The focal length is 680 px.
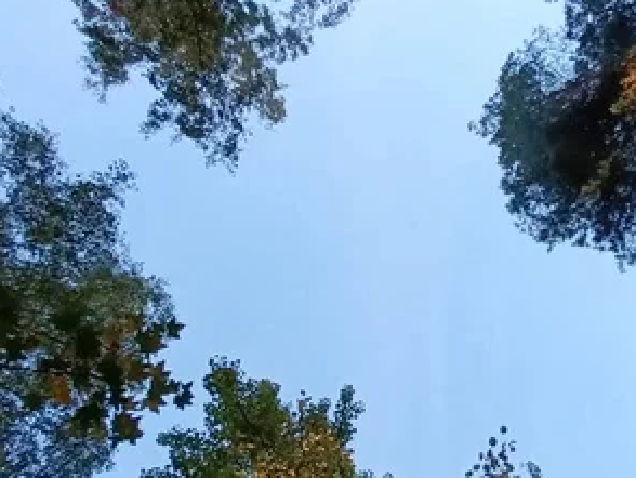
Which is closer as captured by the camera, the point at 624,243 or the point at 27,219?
the point at 27,219

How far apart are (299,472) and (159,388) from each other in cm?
453

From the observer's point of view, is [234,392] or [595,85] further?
[595,85]

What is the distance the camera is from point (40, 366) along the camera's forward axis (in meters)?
3.69

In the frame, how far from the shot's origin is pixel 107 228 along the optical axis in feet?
28.3

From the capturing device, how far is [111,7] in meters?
9.52

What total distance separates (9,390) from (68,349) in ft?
9.78

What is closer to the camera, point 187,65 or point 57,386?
point 57,386

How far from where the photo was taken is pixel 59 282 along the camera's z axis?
7.72 meters

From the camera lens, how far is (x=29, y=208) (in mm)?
8012

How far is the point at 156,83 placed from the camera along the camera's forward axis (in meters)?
9.85

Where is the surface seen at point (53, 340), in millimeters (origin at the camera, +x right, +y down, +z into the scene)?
(-1986, 793, 5338)

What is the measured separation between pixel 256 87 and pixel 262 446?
5159mm

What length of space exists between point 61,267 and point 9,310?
14.3ft

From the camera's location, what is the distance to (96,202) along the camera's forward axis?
28.2 ft

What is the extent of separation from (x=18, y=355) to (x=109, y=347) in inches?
17.2

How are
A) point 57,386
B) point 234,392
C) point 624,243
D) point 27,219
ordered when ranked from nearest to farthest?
point 57,386 < point 27,219 < point 234,392 < point 624,243

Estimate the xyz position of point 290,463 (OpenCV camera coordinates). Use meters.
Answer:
(-0.30, 2.68, 7.91)

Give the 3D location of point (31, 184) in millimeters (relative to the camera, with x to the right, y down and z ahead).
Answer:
(-3216, -574, 8200)

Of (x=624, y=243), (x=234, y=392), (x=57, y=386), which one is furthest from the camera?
(x=624, y=243)

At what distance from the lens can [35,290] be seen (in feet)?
24.1

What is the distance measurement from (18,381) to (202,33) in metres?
4.98

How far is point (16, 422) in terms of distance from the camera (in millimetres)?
7661
